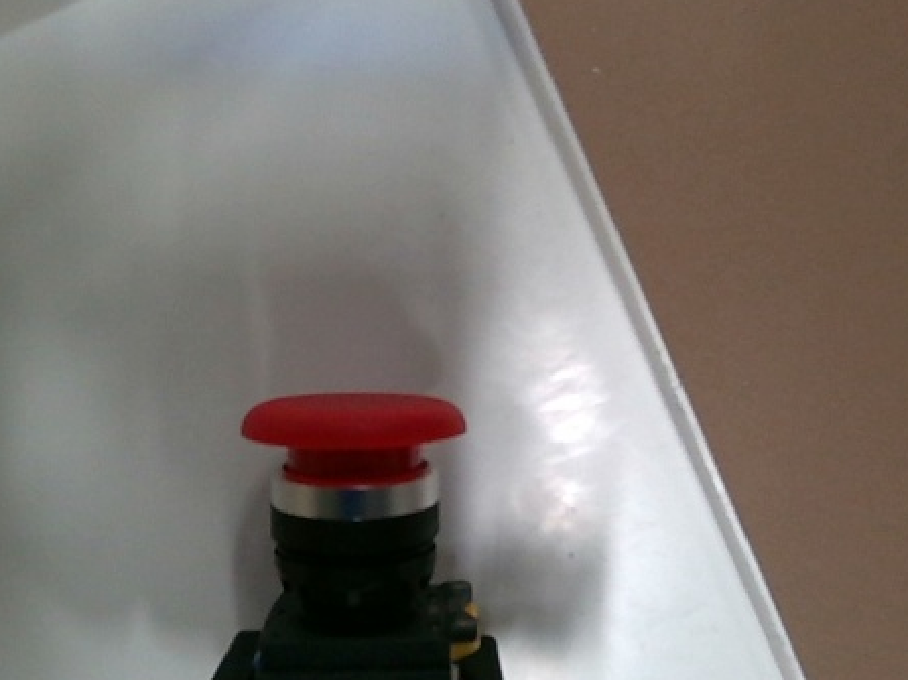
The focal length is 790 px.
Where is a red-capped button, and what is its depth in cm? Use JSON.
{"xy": [364, 439], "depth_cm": 13.4}
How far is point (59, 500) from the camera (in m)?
0.174
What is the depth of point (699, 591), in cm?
17.6
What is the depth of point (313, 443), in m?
0.135
